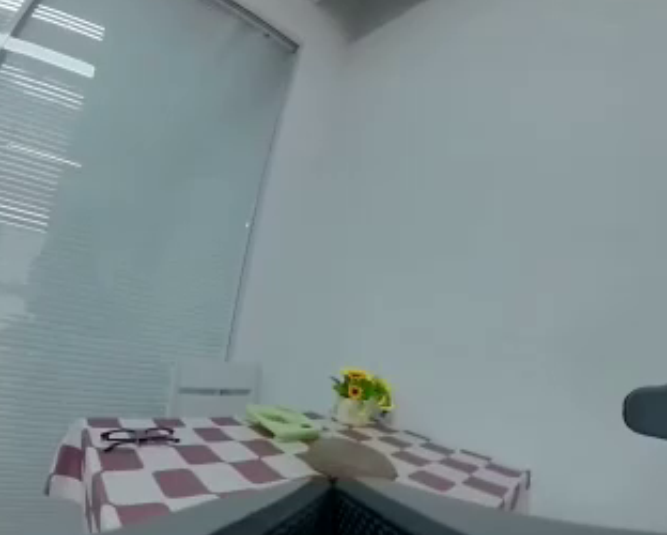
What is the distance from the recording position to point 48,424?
28.50 inches

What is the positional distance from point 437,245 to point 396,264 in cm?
15.1

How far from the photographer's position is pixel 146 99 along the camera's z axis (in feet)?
3.38

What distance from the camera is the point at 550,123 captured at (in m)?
0.83

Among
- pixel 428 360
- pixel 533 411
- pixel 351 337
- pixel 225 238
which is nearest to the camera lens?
pixel 533 411

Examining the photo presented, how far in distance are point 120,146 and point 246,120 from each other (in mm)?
528

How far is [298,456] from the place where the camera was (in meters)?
0.55

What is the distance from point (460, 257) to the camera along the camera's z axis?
91.5 centimetres

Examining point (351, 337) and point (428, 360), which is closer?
point (428, 360)

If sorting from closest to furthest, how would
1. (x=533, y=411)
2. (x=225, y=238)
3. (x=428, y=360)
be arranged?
(x=533, y=411), (x=428, y=360), (x=225, y=238)

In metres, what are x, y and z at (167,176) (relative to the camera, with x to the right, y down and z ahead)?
(-0.582, -0.337, 1.080)

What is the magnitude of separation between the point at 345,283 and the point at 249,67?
1043 mm

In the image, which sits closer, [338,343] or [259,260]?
[338,343]

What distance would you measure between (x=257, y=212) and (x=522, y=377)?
1107mm

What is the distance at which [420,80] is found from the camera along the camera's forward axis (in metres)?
1.26

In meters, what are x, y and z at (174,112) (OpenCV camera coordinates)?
(-0.578, -0.590, 1.100)

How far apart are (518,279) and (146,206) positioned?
116.8 centimetres

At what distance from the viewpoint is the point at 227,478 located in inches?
16.06

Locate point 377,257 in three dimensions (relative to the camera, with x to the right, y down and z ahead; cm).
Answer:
(15.3, -3.5, 113.0)

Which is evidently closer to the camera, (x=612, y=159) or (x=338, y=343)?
(x=612, y=159)

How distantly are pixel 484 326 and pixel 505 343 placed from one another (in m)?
0.07

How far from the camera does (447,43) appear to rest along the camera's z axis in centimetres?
121.2

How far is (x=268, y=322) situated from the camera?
51.19 inches
